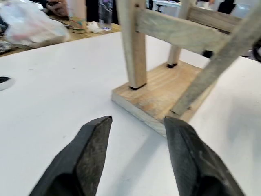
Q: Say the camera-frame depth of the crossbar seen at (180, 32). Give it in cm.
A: ~12.0 centimetres.
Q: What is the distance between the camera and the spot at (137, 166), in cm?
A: ~14.5 centimetres.
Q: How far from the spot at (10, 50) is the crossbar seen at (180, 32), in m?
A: ~0.493 metres.
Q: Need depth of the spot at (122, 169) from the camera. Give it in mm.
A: ~141 millimetres.
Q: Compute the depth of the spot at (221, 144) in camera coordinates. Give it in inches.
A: ~7.3 inches.
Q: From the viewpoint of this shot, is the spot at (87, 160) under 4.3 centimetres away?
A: Nope.
